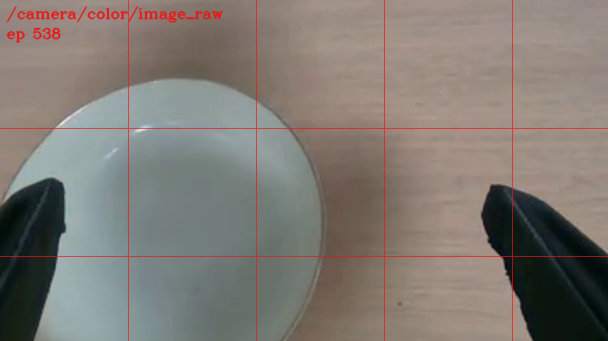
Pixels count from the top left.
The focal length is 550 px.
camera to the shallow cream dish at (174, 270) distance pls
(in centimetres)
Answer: 21.3 centimetres.
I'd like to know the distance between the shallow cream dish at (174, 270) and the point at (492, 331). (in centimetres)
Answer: 11.7 centimetres.
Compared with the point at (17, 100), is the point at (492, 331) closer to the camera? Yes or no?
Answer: Yes.
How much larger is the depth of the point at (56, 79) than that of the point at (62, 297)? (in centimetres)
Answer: 5.2 centimetres.
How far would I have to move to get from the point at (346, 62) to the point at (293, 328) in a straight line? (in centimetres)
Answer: 11.6 centimetres.
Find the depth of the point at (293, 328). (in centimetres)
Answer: 19.5 centimetres.
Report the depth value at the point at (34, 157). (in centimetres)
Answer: 23.3 centimetres.
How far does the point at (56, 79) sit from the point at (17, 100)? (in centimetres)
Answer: 2.2 centimetres.
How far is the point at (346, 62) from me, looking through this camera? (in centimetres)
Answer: 24.6 centimetres.
